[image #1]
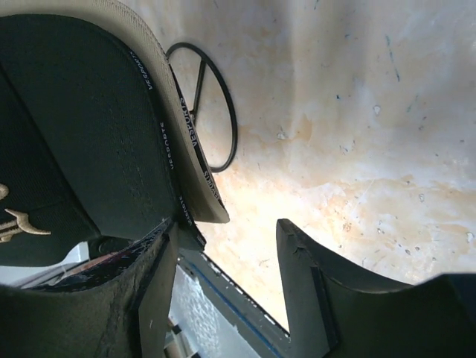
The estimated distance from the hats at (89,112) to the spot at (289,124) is 142 mm.
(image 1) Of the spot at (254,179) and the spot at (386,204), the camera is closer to the spot at (386,204).
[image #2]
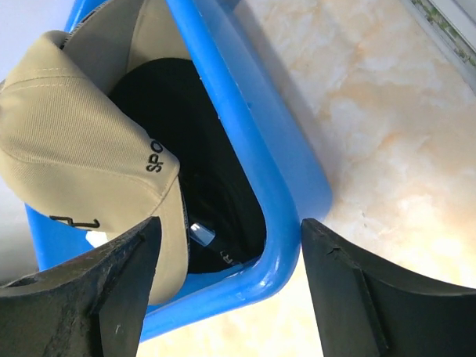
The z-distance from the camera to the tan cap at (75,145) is 205 mm.
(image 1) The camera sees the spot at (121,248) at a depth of 616 mm.
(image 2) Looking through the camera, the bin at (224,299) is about 171 mm away.
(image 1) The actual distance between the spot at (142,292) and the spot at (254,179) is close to 218 mm.
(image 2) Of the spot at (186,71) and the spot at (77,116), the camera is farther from the spot at (186,71).
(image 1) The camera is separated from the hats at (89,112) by 137 mm.
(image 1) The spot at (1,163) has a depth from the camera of 148 mm.
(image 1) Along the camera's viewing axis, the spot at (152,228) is 169 mm out.
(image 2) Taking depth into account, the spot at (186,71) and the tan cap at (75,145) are 116 mm apart.
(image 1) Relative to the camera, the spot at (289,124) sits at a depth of 225 mm.
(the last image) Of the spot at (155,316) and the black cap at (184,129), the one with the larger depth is the black cap at (184,129).
